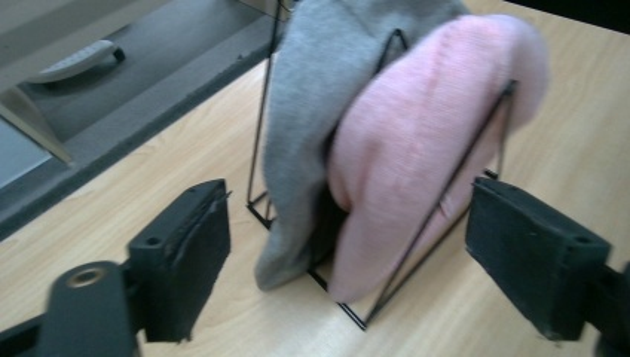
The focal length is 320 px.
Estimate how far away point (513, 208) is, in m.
0.075
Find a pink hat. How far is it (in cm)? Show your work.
Pixel: (416, 115)
Endpoints: (359, 97), (448, 177)
Size in pixels = √((448 - 359)² + (177 - 97)²) = 120 px
Physical size ≈ 5.5 cm
Distance from the camera = focal length · physical size / size in pixels = 320 · 5.5 / 120 = 14.7 cm
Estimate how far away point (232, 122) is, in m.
0.399
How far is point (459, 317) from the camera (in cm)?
24.8
